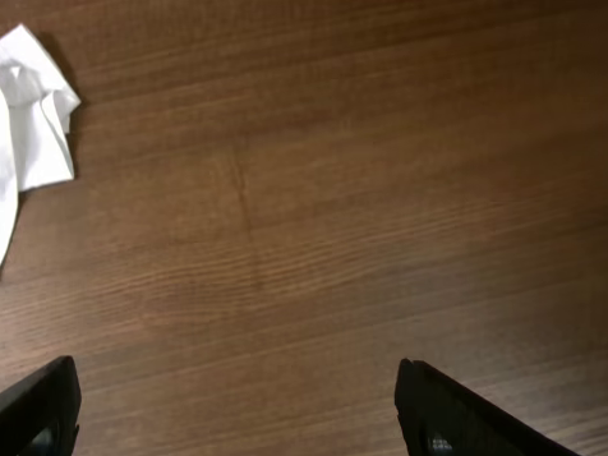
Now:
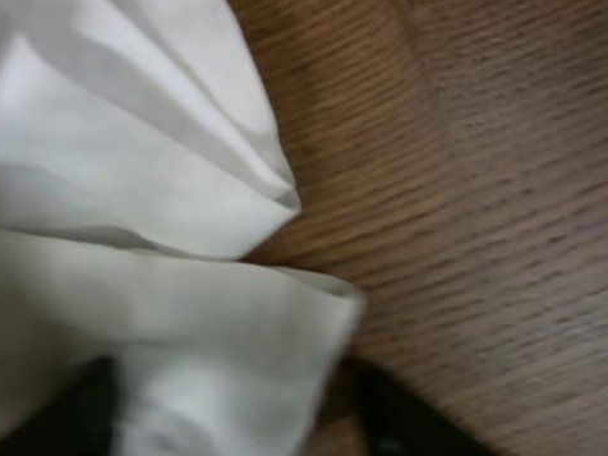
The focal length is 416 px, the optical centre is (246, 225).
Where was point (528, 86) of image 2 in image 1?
[283, 221]
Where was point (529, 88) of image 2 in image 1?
[284, 222]
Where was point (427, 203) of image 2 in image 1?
[242, 257]
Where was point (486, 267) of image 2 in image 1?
[262, 284]
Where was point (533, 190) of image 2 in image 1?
[282, 258]
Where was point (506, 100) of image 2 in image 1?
[275, 225]
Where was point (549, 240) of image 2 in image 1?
[286, 278]
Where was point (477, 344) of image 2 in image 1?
[255, 314]
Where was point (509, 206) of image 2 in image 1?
[272, 263]
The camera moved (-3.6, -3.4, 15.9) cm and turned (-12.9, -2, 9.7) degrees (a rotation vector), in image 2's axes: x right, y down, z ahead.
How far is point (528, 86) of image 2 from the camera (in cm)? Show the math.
Same point in image 1: (283, 221)
Lens distortion: small
With the camera's turn undone = (283, 221) rotated by (12.9, 2, -9.7) degrees = (290, 118)
Shift in x = 290 − 528 = -238 px
Pixels from centre = 290 − 246 = 44 px
Depth = (focal length × move right − pixels from centre × move ahead) / shift = (416 × (-3.6) − 44 × 15.9) / (-238) = (-1497.6 − 699.6) / (-238) = -2197.2 / (-238) = 9.2 cm
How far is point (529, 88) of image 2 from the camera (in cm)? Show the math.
Same point in image 1: (284, 222)
Lens distortion: small
With the camera's turn undone = (284, 222) rotated by (12.9, 2, -9.7) degrees = (291, 119)
Shift in x = 291 − 529 = -238 px
Pixels from centre = 291 − 246 = 45 px
Depth = (focal length × move right − pixels from centre × move ahead) / shift = (416 × (-3.6) − 45 × 15.9) / (-238) = (-1497.6 − 715.5) / (-238) = -2213.1 / (-238) = 9.3 cm
